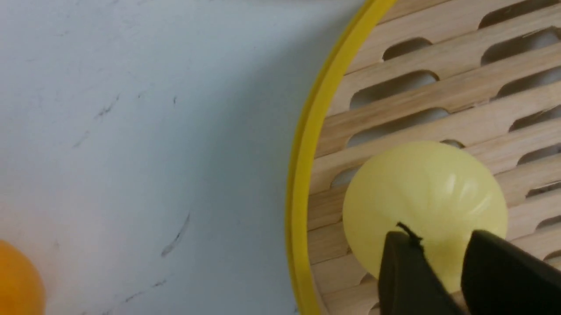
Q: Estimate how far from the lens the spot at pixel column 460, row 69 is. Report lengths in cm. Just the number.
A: 15.1
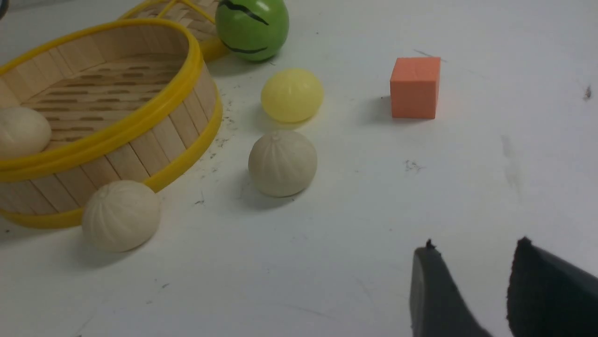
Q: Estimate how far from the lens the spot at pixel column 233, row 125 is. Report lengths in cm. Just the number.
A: 39.6
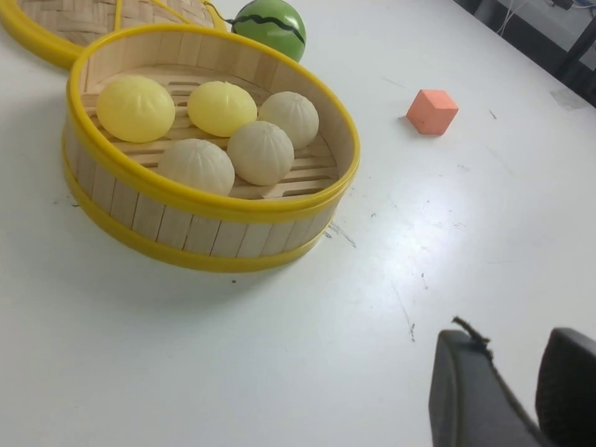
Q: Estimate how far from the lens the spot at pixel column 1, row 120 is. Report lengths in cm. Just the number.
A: 42.4
